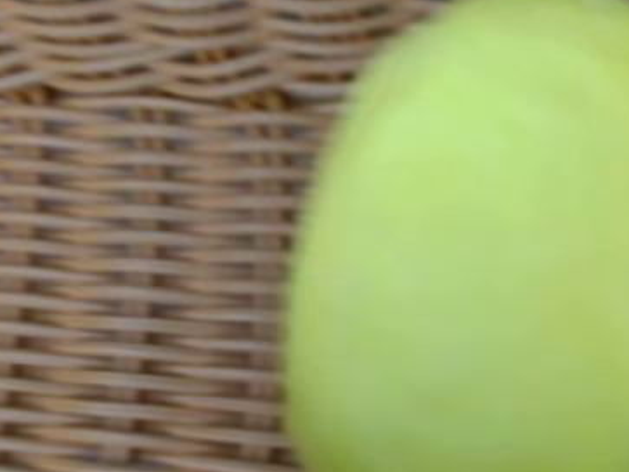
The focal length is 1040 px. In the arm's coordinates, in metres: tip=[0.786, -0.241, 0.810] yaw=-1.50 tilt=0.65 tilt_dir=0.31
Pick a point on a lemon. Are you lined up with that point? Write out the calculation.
Lemon: at (527, 271)
Spot straight below the gripper: (358, 424)
Error right in the picture ≈ 0.020 m
Error up in the picture ≈ 0.017 m
Picture right, in the arm's axes = (cos(yaw), sin(yaw)) = (cos(-1.50), sin(-1.50)) = (0.071, -0.997)
Picture up, in the arm's axes = (-sin(yaw), cos(yaw)) = (0.997, 0.071)
Move = error right × picture right + error up × picture up = 0.020 × (0.071, -0.997) + 0.017 × (0.997, 0.071) = (0.018, -0.019) m
Goal = tip + move = (0.786, -0.241) + (0.018, -0.019) = (0.804, -0.260) m
Distance to move = √(0.018² + (-0.019)²) = 0.026 m
Lined up (within 0.02 m)? 0.026 ≥ 0.02, so no
